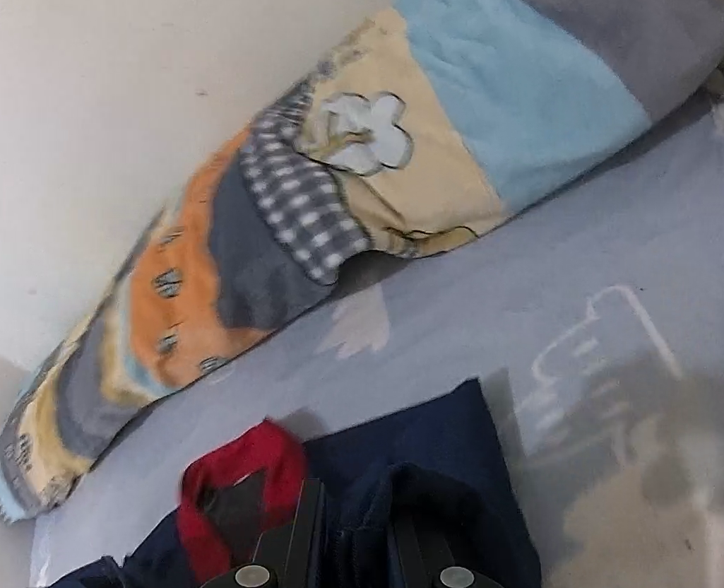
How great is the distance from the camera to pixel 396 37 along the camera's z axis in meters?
0.377

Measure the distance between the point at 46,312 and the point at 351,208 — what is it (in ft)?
3.750

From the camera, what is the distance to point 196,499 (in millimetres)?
378

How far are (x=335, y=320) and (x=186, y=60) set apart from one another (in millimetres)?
682

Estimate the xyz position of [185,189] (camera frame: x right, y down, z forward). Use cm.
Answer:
(-34.1, -21.9, 79.5)

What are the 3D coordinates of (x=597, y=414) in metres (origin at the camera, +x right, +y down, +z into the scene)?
(0.133, 0.061, 0.212)

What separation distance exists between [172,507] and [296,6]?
34.23 inches

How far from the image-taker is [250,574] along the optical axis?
0.065 metres

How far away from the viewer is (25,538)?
2.667 feet

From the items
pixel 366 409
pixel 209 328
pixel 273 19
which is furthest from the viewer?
pixel 273 19

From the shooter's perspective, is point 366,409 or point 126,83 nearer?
point 366,409

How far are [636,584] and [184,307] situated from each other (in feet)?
1.552

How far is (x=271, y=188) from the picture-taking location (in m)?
0.359

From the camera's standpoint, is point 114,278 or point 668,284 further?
point 114,278

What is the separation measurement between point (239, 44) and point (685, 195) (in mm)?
802

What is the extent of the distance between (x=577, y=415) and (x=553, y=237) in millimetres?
141

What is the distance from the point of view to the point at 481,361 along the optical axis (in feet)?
0.943

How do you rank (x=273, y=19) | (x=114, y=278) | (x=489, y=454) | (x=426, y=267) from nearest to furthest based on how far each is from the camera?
(x=489, y=454)
(x=426, y=267)
(x=273, y=19)
(x=114, y=278)

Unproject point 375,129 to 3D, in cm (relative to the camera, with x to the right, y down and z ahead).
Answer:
(1.2, -13.7, 34.4)

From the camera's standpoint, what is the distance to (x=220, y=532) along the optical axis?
1.119 feet

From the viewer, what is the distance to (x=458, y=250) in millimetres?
366

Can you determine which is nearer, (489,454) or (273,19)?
(489,454)

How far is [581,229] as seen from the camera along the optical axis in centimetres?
29.1
